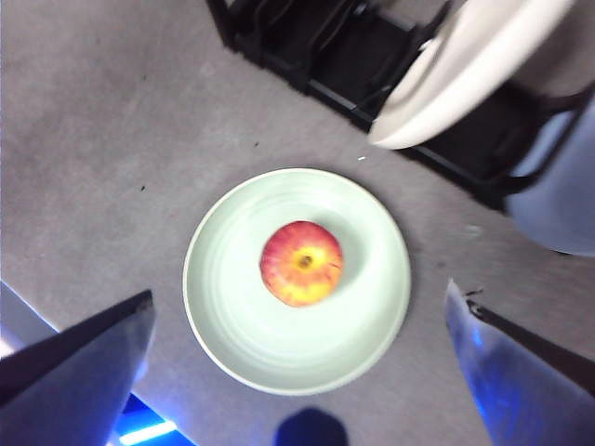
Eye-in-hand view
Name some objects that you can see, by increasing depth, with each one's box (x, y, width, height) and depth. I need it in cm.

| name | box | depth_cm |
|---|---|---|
| white plate | [368, 0, 206, 149] | 23.8 |
| red apple | [260, 221, 83, 86] | 33.0 |
| light green plate | [183, 169, 227, 226] | 37.7 |
| black dish rack | [206, 0, 387, 210] | 43.4 |

